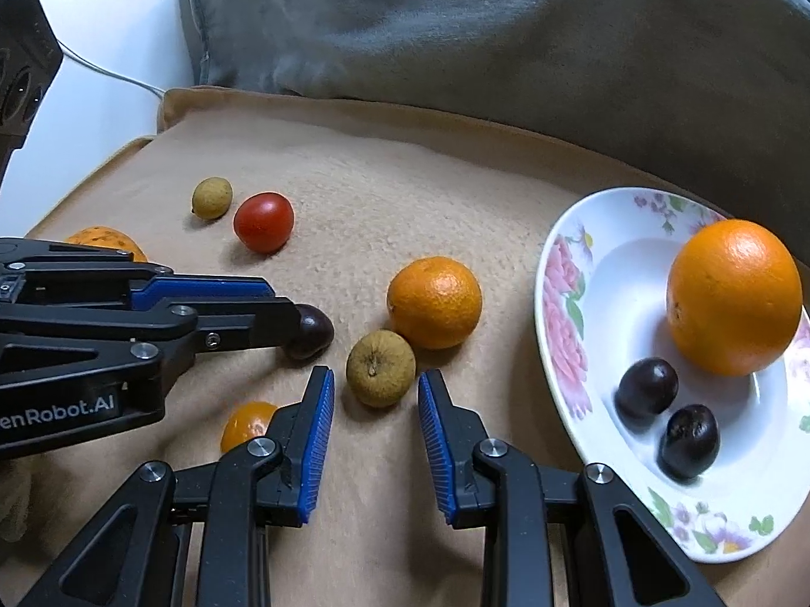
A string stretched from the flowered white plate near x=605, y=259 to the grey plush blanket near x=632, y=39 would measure 12.4 centimetres.
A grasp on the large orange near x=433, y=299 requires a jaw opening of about 3.5 centimetres.
